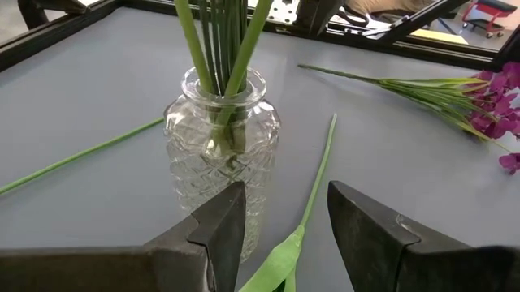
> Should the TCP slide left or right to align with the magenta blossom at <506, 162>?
right
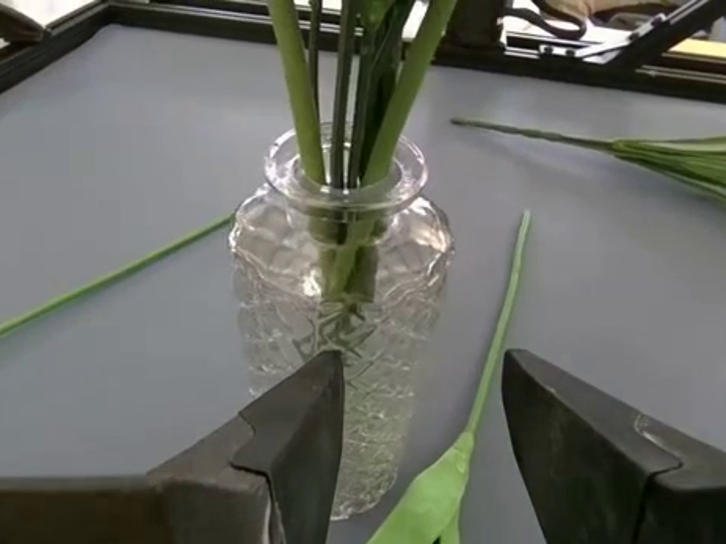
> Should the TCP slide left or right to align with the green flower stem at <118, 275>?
left
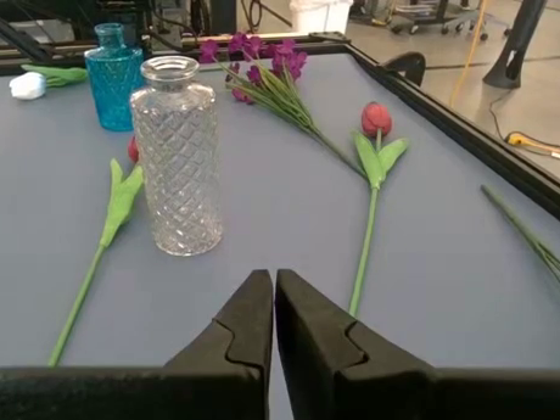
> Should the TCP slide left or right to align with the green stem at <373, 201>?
right
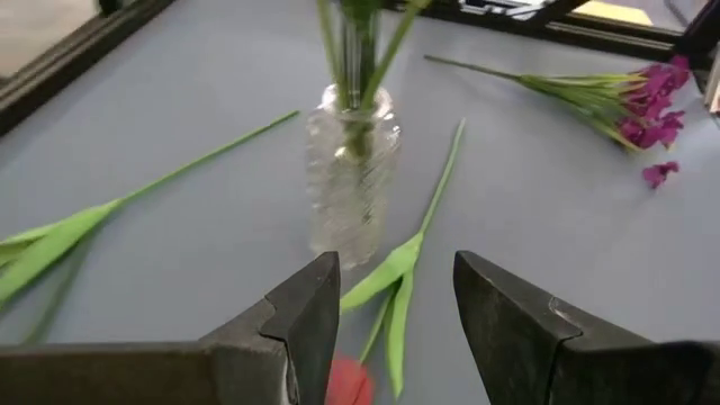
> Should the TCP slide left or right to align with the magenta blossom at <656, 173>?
right
